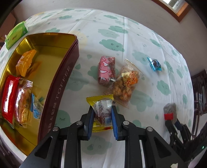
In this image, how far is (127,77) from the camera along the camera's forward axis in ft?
0.471

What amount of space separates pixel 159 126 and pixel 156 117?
30 millimetres

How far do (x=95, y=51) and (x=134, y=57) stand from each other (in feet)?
0.350

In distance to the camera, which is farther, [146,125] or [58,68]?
[146,125]

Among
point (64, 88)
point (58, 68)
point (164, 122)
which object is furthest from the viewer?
point (164, 122)

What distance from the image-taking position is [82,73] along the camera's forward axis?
15.3cm

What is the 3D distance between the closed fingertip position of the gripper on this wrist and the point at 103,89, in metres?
0.038

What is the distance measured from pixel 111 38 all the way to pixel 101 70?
13.8cm

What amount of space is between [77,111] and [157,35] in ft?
1.690

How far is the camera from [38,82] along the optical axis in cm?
12.9

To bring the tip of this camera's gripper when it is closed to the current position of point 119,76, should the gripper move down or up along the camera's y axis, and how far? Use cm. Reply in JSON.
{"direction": "up", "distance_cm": 5.7}

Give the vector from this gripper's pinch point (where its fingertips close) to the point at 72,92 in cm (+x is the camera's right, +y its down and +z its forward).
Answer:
(-5.6, -2.6, 0.8)

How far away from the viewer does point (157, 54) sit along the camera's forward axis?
0.226m

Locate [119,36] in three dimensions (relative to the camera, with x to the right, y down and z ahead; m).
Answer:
(0.052, -0.161, 0.209)

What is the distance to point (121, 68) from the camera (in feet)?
0.568

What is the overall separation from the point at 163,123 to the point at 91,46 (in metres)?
0.281

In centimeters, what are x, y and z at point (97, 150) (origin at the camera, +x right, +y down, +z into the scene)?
(-1.1, 11.7, 11.6)

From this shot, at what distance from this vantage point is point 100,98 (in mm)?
115

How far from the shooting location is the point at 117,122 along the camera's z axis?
3.04 inches

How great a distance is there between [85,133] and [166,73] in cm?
28.9

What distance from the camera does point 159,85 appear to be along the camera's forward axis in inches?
7.25

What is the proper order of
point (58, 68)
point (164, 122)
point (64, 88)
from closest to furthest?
1. point (58, 68)
2. point (64, 88)
3. point (164, 122)

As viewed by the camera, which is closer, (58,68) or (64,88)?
(58,68)

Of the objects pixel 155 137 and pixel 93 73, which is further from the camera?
pixel 93 73

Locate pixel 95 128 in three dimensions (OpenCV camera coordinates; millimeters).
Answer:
(-12, 62, 109)

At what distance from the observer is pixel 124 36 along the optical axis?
21.4 centimetres

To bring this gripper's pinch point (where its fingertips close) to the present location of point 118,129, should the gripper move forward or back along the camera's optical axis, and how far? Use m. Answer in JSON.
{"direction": "back", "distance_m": 0.063}
